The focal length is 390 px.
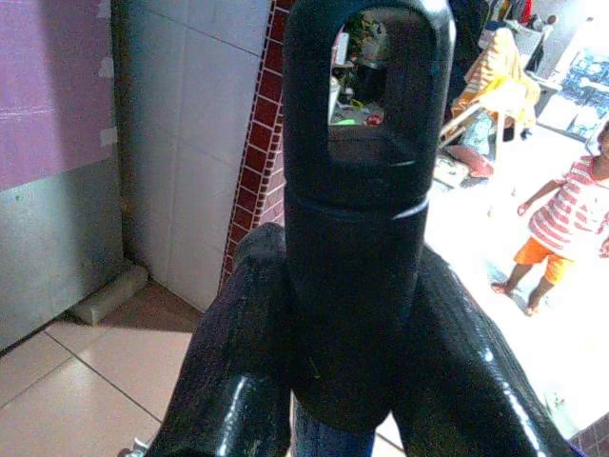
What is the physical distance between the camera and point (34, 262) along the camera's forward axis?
31.91 inches

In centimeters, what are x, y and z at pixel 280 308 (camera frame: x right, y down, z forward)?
(-0.4, 1.5, 6.5)

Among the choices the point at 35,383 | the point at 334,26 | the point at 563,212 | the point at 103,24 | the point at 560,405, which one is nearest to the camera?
the point at 334,26

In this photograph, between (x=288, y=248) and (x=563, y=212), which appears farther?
(x=563, y=212)

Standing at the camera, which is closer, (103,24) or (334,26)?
(334,26)

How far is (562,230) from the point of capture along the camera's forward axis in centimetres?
139.5

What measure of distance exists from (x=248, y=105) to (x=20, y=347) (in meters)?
0.80

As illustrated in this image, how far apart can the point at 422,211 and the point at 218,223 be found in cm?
92.3

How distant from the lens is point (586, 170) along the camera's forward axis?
1323 mm

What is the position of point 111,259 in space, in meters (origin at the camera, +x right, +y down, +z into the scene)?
(-0.503, 0.097, 1.010)

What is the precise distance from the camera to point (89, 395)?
2.917 ft

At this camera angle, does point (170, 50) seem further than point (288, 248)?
Yes

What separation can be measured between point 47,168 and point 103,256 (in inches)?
12.28

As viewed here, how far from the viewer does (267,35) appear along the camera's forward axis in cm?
68.3

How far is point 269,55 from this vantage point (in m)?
0.69

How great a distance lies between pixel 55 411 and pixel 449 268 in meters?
1.04

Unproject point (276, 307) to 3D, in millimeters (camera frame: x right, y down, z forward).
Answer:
(-5, 14, 65)

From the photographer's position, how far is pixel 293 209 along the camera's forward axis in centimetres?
6.1

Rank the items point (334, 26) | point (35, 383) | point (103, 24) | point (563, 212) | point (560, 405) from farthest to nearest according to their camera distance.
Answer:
point (563, 212), point (560, 405), point (35, 383), point (103, 24), point (334, 26)

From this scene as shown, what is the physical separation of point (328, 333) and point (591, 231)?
63.89 inches

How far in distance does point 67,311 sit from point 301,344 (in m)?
1.16

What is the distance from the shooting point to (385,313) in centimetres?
6.3

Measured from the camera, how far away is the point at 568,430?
1060 millimetres
